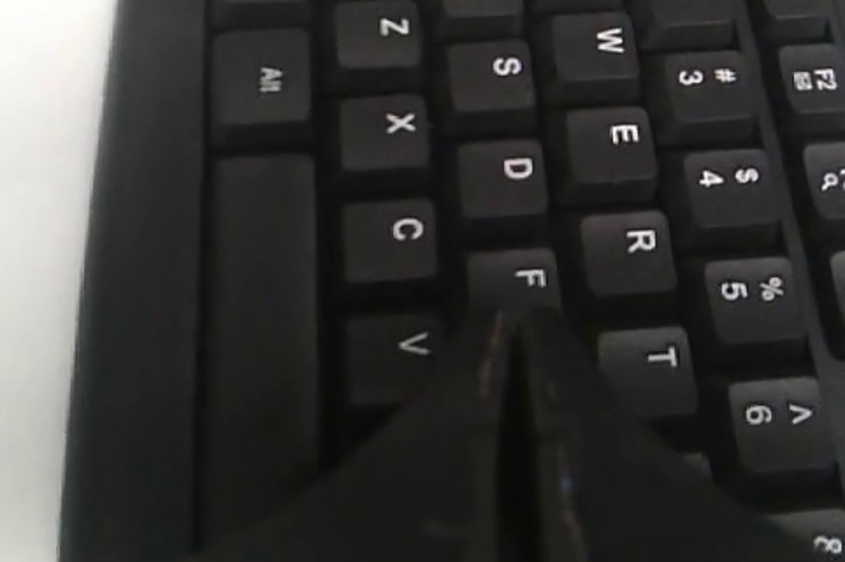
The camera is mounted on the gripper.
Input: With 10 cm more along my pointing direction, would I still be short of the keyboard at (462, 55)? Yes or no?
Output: no
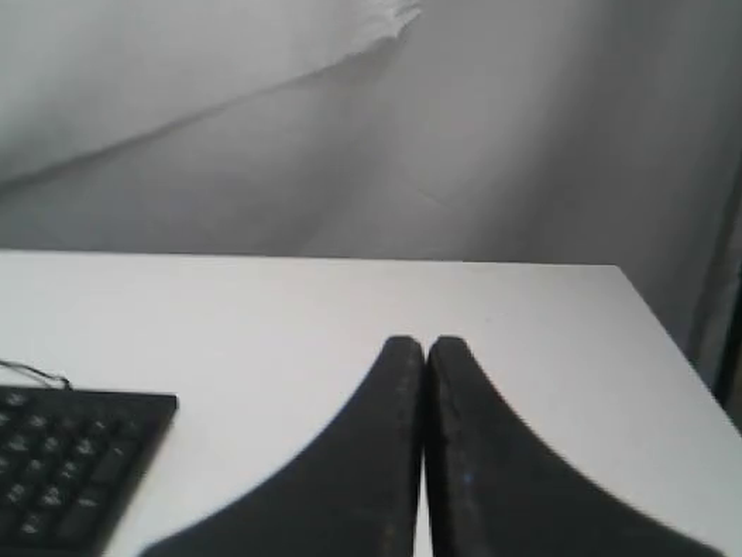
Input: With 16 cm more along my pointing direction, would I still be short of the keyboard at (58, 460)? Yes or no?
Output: yes
